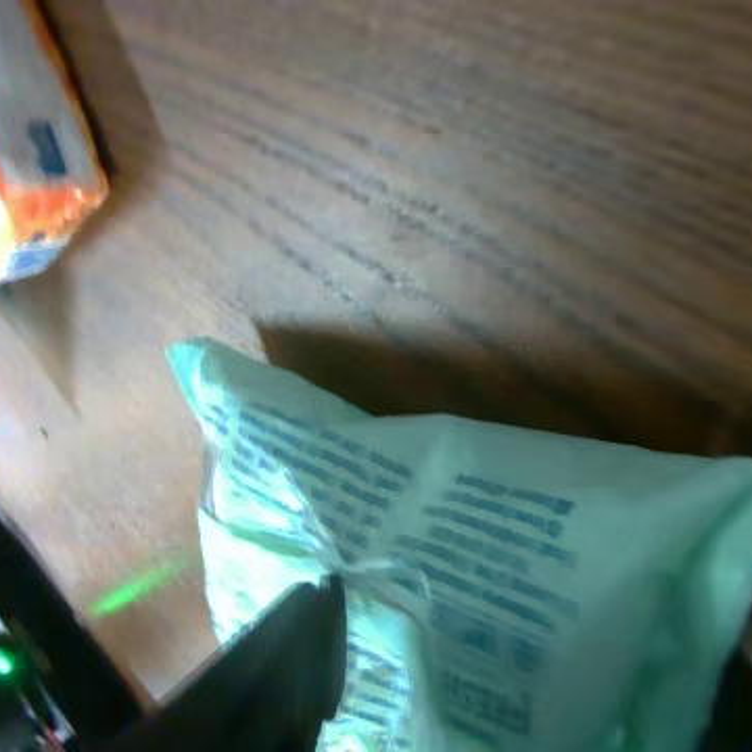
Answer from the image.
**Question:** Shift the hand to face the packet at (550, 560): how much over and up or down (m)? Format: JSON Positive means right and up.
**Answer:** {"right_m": 0.008, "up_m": 0.022}

